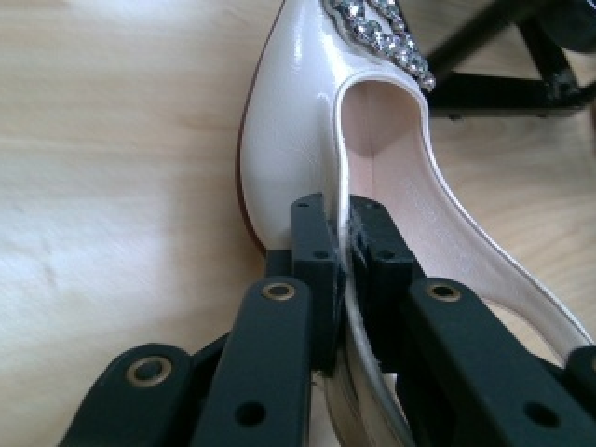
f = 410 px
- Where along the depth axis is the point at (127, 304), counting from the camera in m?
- 0.141 m
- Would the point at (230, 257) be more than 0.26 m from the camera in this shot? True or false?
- false
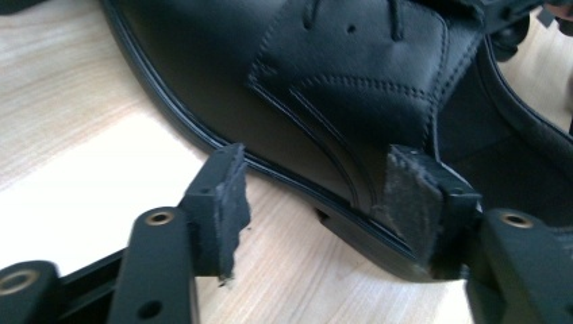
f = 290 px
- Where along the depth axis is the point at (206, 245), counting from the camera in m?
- 0.074 m
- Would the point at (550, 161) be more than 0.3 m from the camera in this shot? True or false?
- false
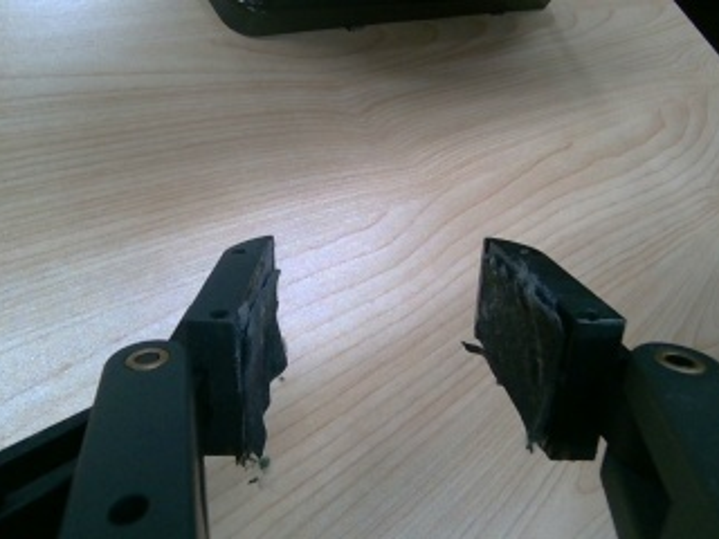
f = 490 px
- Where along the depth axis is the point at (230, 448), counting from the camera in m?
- 0.077 m
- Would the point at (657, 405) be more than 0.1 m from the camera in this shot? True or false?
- false
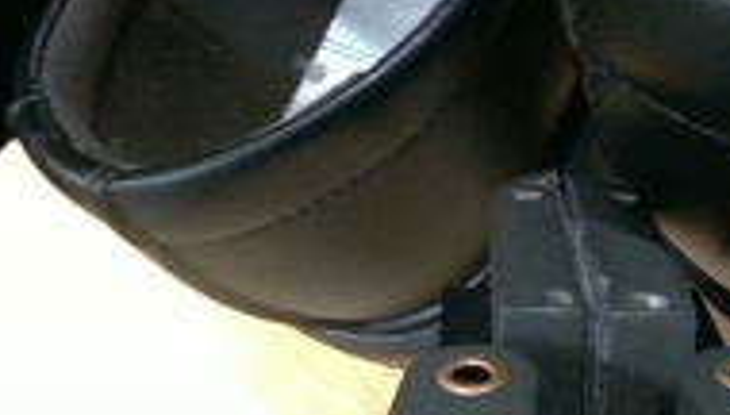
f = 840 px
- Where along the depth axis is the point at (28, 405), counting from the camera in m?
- 0.384 m
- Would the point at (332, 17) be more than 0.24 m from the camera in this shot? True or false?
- false
